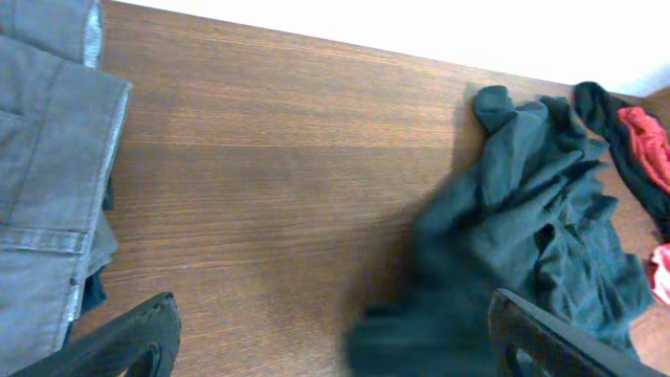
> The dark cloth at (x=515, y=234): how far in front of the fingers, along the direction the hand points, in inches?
~9.9 in
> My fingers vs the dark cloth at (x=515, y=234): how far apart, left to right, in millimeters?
203 mm right
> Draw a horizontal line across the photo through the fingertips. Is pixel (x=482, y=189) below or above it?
above
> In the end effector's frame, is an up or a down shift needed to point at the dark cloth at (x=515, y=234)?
down
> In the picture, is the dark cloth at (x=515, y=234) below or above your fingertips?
above
